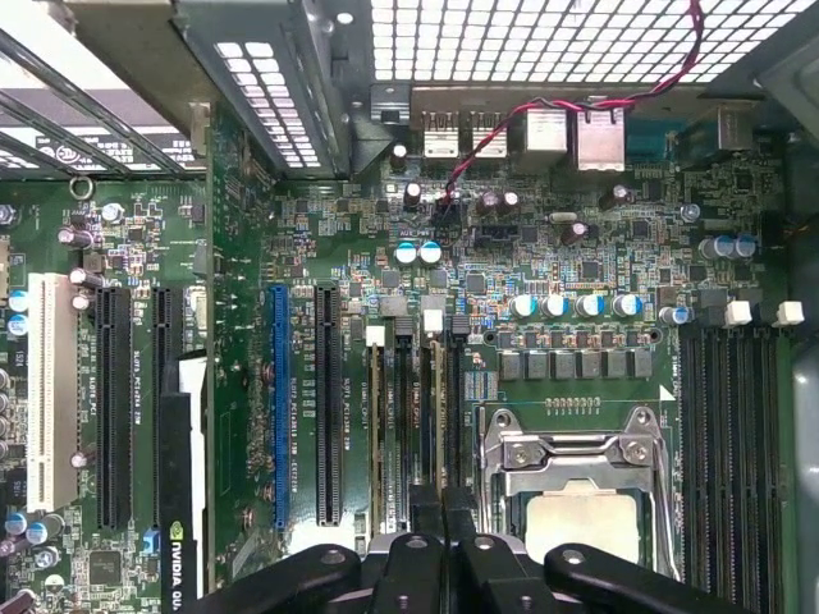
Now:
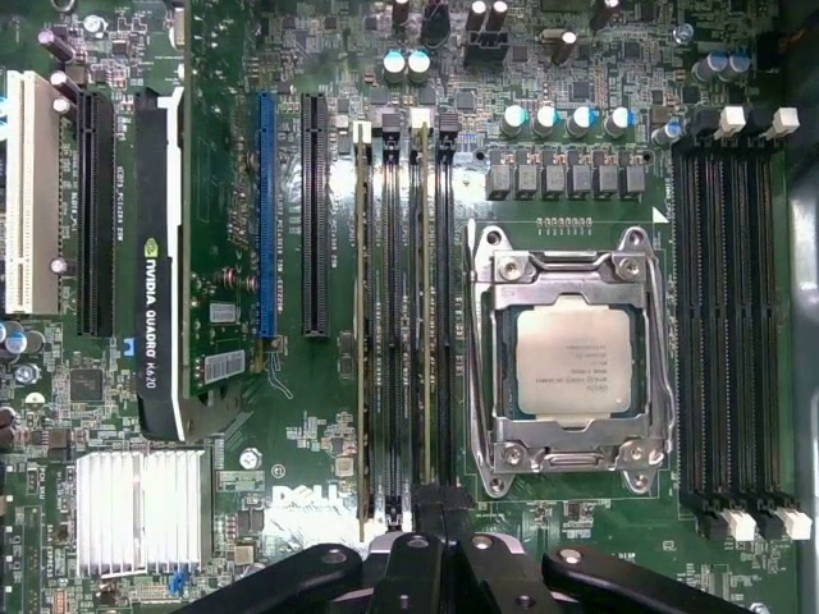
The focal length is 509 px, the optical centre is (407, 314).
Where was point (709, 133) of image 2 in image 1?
[716, 327]
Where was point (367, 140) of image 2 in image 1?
[381, 343]
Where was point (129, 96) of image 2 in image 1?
[146, 281]
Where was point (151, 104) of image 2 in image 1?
[174, 377]
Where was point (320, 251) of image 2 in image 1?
[334, 437]
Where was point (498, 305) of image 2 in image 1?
[508, 491]
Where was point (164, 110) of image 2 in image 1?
[187, 395]
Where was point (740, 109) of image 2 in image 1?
[746, 303]
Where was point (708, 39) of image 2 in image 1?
[714, 216]
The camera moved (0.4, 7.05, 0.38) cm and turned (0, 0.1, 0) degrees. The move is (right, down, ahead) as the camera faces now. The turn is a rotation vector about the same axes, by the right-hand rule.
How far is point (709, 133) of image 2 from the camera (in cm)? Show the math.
In image 1: (716, 327)
Lens distortion: small
Corrected for the turn = (716, 327) rotated by (0, -0.1, 0) degrees = (715, 327)
Shift in y = 327 - 133 = 194 px
Pixels from centre = 327 - 314 = 13 px
Depth = (focal length * move down - pixels from centre * move ahead) / shift = (509 * 7.05 - 13 * 0.38) / 194 = (3588.45 - 4.94) / 194 = 3583.51 / 194 = 18.5 cm
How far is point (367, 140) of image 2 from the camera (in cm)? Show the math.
In image 1: (381, 343)
Lens distortion: small
Corrected for the turn = (381, 343) rotated by (0, -0.1, 0) degrees = (380, 343)
Shift in y = 343 - 140 = 203 px
Pixels from centre = 343 - 314 = 29 px
Depth = (focal length * move down - pixels from centre * move ahead) / shift = (509 * 7.05 - 29 * 0.38) / 203 = (3588.45 - 11.02) / 203 = 3577.43 / 203 = 17.6 cm
